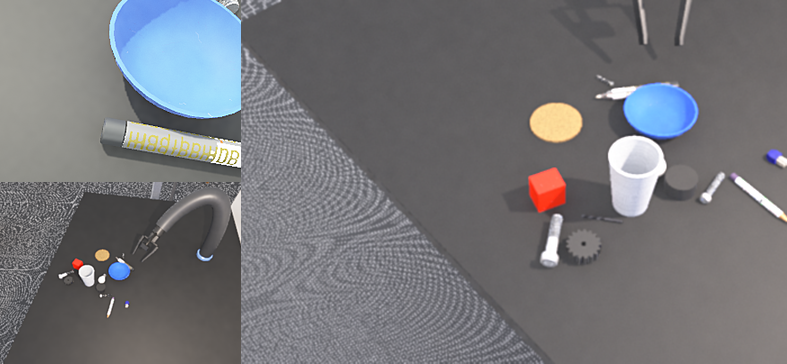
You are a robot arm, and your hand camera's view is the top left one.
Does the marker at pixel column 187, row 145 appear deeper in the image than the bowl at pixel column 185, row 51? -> No.
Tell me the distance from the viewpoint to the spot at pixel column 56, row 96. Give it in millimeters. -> 175 millimeters.
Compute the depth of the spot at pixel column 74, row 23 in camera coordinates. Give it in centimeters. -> 21 centimeters.
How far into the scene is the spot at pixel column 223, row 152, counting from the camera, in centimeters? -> 16 centimeters.
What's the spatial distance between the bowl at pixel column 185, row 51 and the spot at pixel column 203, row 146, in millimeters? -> 90 millimeters.
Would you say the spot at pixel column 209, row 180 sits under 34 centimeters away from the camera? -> Yes.
